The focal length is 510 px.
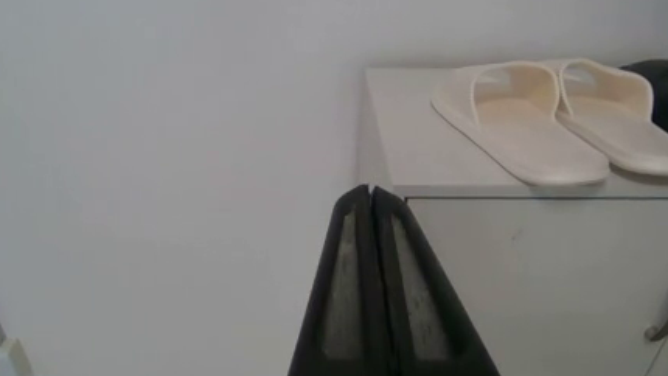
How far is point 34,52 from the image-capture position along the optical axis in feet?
1.678

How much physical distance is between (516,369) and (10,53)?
1.850 feet

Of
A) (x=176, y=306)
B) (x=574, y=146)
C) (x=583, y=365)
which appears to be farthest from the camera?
(x=176, y=306)

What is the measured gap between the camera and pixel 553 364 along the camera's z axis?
15.77 inches

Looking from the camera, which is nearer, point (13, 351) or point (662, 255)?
point (662, 255)

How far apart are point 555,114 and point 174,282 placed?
0.492m

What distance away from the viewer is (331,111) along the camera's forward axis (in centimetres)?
55.6

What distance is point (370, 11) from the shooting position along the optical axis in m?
0.517

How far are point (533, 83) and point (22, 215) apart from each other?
57.1 cm

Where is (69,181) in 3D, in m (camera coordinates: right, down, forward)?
(-0.304, -0.008, 0.576)

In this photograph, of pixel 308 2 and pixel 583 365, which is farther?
pixel 308 2

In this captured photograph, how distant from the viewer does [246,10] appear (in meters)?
0.508

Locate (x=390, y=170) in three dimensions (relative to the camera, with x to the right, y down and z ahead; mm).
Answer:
(36, -11, 322)

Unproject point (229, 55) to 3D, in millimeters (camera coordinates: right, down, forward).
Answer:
(-107, -135, 526)

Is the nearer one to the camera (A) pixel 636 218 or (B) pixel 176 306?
(A) pixel 636 218

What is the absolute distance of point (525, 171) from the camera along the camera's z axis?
1.016 ft

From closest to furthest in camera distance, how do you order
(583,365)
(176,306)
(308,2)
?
(583,365) → (308,2) → (176,306)

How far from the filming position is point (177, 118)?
552 mm

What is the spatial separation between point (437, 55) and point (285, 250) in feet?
0.955

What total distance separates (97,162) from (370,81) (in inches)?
12.59

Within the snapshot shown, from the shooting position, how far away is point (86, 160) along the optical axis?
22.26 inches

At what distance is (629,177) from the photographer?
32.7 centimetres
